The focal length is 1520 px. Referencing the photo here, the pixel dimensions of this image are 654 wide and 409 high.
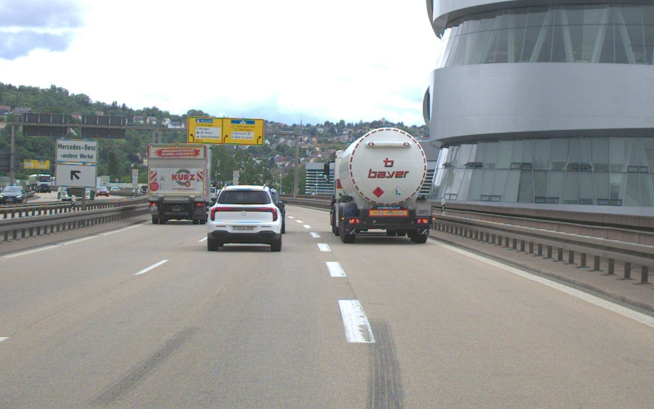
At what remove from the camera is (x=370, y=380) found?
12.5m

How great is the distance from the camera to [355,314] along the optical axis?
1906 cm

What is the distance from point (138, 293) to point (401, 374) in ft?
33.5

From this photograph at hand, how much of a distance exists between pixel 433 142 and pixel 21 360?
99.6 feet

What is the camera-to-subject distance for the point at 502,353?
47.9ft

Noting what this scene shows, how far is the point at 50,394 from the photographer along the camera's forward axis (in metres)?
11.5

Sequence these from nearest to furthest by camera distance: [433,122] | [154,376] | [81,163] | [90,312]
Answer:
1. [154,376]
2. [90,312]
3. [433,122]
4. [81,163]

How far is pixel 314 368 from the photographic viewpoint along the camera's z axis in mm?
13219

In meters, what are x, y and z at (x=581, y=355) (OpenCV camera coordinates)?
(2.43, 1.43, 14.52)

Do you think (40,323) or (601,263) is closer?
(40,323)

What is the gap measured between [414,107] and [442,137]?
1162 mm

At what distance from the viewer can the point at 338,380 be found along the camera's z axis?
12.4 m

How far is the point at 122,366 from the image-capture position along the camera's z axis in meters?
13.2

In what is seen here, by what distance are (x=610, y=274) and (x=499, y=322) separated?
9969mm

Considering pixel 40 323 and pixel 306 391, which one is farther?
pixel 40 323

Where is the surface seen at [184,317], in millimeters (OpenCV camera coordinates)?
(-1705, 1353, 18205)

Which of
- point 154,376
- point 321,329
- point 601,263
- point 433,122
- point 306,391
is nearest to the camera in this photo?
point 306,391

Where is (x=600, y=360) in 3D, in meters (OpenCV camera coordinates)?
(2.53, 1.43, 14.06)

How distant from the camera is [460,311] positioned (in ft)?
64.0

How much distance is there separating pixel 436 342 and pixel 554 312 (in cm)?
432

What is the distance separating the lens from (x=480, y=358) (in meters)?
14.3

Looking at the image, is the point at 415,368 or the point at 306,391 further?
the point at 415,368

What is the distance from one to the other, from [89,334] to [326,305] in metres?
4.82
